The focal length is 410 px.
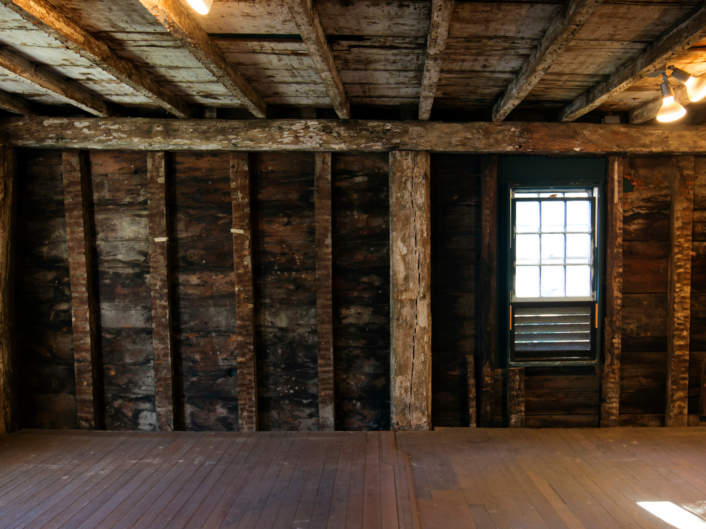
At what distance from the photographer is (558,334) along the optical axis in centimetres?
317

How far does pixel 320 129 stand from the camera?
3.00 metres

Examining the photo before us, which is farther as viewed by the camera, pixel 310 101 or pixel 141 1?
pixel 310 101

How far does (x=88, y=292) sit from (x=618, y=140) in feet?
13.4

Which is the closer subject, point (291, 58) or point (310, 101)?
point (291, 58)

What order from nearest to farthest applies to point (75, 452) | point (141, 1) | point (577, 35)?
point (141, 1) < point (577, 35) < point (75, 452)

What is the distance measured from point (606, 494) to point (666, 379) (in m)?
1.49

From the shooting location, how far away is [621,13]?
1839 millimetres

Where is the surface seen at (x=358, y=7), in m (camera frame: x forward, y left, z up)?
(1.89, -0.03, 1.15)

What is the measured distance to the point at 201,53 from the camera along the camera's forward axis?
2.08m

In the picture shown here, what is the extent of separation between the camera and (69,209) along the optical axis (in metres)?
3.23

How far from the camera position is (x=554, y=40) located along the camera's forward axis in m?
1.91

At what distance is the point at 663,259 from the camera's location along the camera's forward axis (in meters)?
3.12

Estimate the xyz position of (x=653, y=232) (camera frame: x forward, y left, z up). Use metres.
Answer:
(3.12, -2.35, 0.25)

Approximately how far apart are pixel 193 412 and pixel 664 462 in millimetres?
3293

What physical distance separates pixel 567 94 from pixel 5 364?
175 inches

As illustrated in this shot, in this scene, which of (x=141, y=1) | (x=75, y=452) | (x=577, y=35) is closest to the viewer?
(x=141, y=1)

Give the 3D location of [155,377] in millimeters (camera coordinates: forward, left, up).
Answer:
(3212, 1497, -864)

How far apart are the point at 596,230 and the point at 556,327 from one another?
0.82 m

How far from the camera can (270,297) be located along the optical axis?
3.21 m

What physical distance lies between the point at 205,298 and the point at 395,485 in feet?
6.35

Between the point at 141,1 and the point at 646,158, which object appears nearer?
the point at 141,1

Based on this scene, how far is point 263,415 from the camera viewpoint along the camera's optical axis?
321cm
